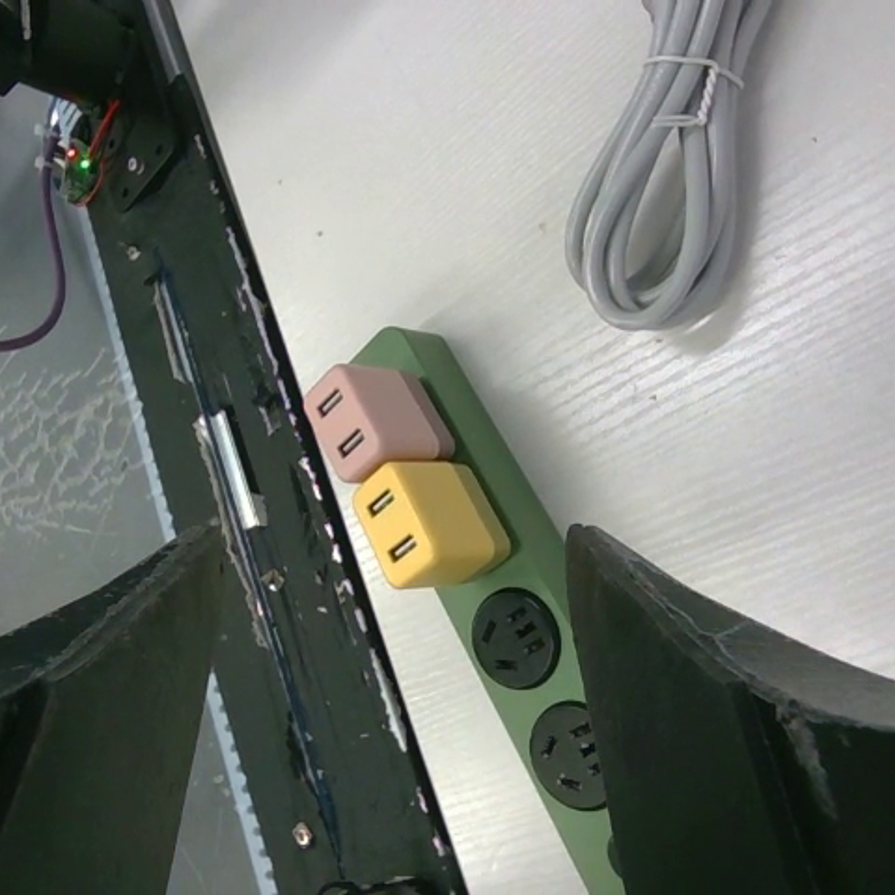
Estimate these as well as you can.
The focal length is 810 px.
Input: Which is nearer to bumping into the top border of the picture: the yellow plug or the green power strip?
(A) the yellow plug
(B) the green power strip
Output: B
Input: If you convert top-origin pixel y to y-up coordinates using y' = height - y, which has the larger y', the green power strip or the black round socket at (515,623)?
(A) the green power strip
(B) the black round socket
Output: A
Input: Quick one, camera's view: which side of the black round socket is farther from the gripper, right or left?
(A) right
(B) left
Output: A
